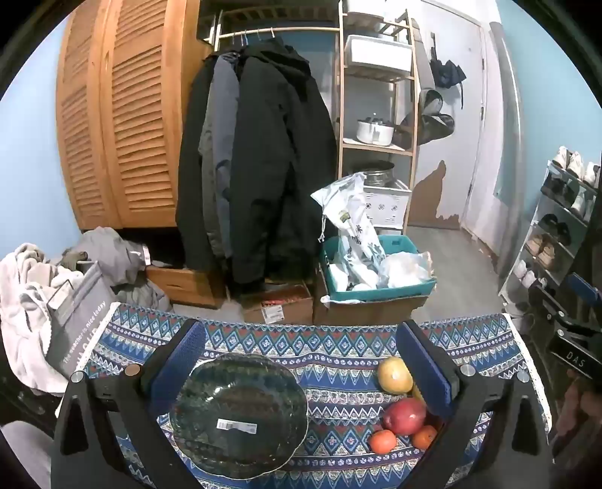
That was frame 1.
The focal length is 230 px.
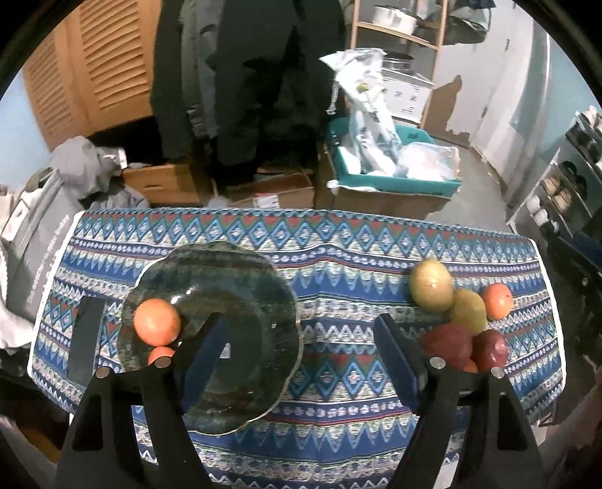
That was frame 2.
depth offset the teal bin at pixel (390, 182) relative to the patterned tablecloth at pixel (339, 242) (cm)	15.7
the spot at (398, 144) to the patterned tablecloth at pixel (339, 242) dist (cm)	40.5
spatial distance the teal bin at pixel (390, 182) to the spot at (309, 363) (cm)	43.1
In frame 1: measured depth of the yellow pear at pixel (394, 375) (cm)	34.6
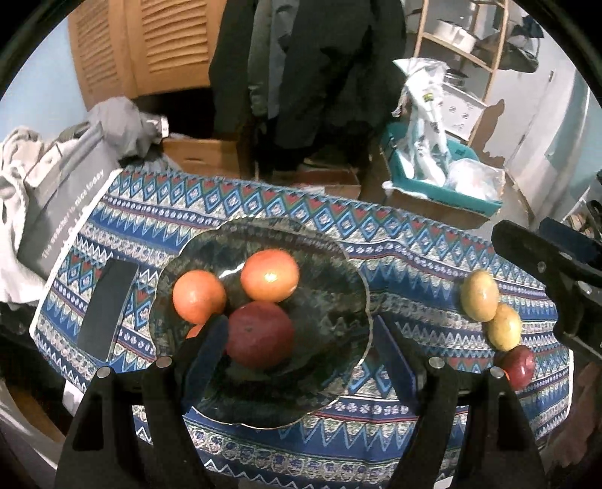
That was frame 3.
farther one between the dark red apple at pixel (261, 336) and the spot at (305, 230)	spot at (305, 230)
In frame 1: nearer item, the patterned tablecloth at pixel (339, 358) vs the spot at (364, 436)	spot at (364, 436)
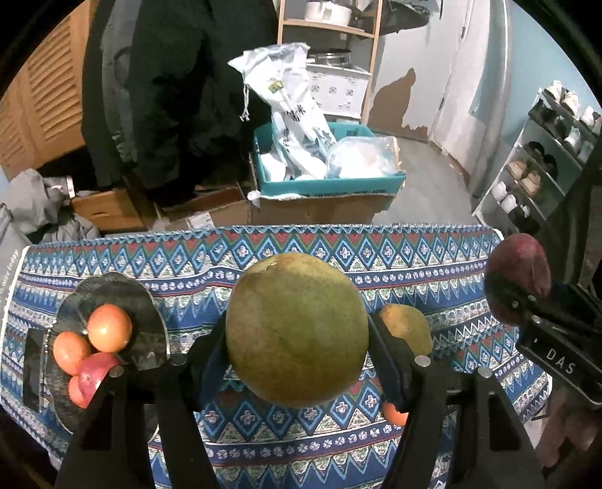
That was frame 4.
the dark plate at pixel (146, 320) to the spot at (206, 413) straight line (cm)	15.0
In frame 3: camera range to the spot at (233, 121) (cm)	51.2
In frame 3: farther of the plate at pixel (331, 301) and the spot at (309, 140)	spot at (309, 140)
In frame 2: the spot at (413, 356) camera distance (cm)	7.3
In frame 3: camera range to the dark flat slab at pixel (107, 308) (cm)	24.0
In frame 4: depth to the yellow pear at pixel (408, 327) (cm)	23.1
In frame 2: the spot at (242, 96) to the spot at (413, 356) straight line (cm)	52.2
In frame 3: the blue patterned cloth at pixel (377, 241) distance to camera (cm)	31.9
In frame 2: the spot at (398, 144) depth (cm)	53.7
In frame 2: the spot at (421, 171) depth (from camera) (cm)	52.2
